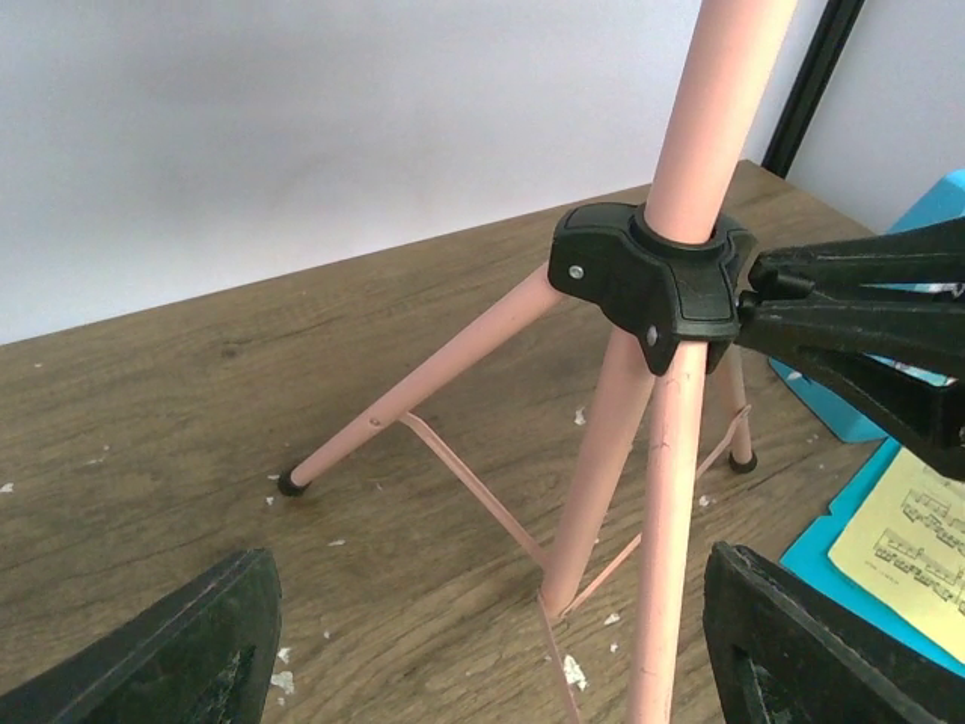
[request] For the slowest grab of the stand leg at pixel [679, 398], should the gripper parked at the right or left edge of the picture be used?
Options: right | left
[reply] left
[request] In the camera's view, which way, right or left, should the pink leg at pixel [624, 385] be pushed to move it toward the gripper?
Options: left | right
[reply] left
